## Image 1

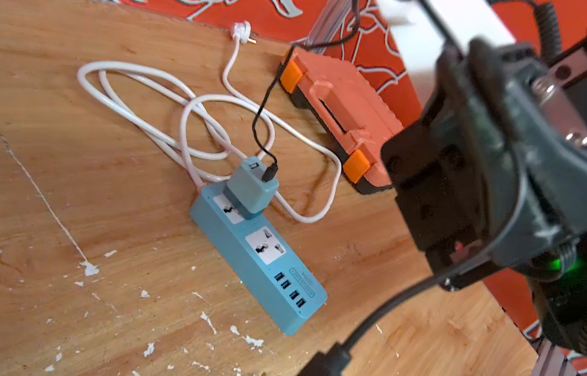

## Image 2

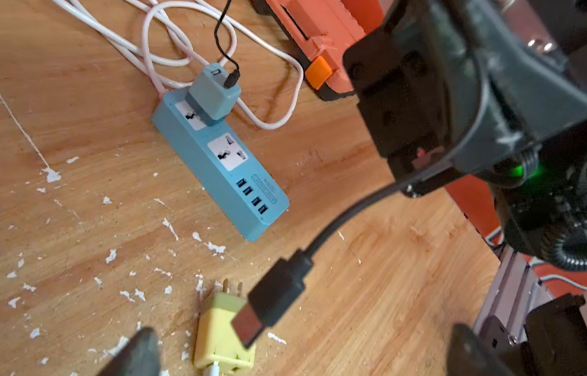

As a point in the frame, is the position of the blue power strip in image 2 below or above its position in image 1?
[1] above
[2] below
1
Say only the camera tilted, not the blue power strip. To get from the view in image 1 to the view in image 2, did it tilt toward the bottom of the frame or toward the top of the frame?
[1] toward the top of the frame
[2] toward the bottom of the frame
2
